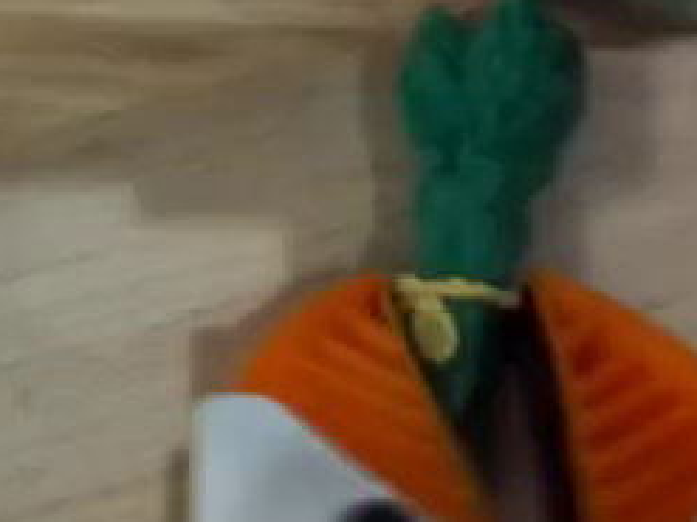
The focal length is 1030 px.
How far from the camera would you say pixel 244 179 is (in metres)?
0.204

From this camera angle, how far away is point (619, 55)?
216 millimetres

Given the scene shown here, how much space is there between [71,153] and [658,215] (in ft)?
0.385

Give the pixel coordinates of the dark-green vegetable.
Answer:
(481, 150)

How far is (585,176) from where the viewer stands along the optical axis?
0.702ft

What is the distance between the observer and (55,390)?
7.73 inches

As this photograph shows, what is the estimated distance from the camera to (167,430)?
19.9cm

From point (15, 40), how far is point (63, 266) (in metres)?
0.045

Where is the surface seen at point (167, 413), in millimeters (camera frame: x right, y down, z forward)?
(-36, 30, 199)

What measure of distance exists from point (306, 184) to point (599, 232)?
0.194 feet

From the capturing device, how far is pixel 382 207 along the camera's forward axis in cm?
20.7

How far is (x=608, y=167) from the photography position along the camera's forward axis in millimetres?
215

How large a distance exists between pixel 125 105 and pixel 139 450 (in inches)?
2.68

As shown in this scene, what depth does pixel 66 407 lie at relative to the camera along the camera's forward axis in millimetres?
197

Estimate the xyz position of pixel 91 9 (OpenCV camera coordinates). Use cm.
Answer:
(-5.1, -5.0, 20.0)
